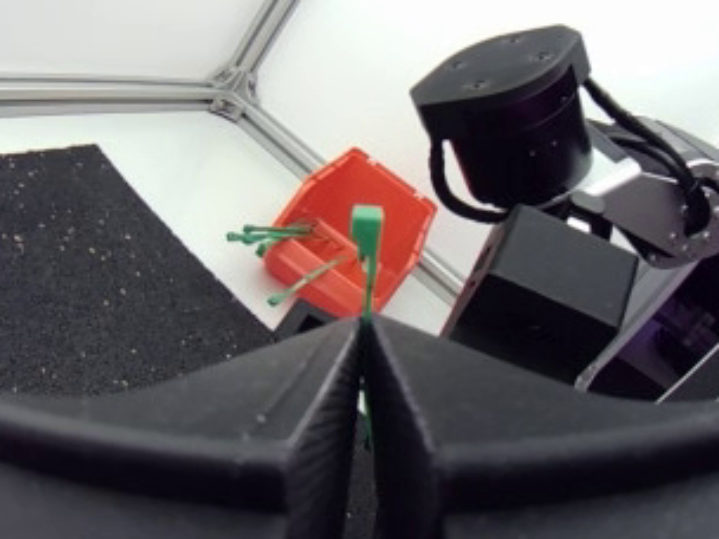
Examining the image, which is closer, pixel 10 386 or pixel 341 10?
pixel 10 386

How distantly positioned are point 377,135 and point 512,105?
0.679 m

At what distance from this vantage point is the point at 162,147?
673mm

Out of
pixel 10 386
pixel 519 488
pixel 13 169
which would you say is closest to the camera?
pixel 519 488

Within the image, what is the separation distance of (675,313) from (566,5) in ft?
4.757

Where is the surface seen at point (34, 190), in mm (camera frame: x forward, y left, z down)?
(440, 309, -64)

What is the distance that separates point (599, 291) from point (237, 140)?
772 millimetres

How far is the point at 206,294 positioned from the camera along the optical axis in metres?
0.498

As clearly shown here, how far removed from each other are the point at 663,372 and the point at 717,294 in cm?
54.1

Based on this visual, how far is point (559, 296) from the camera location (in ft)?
0.457

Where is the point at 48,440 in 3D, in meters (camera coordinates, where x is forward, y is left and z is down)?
(0.040, 0.027, 0.016)

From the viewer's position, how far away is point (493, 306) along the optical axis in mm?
158

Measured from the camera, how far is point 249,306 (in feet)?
1.783

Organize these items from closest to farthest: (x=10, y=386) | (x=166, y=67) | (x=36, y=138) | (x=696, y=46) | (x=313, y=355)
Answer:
(x=313, y=355) < (x=10, y=386) < (x=36, y=138) < (x=696, y=46) < (x=166, y=67)

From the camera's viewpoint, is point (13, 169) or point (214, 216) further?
point (214, 216)

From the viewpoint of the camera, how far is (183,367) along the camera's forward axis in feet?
1.358

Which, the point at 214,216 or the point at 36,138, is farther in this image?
the point at 214,216

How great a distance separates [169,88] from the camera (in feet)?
2.442

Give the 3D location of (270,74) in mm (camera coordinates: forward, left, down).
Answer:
(874, 155, -334)

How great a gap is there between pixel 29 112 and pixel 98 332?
0.335 m

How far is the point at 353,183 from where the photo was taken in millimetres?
729

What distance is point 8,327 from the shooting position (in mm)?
328

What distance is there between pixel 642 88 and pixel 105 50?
75.5 centimetres
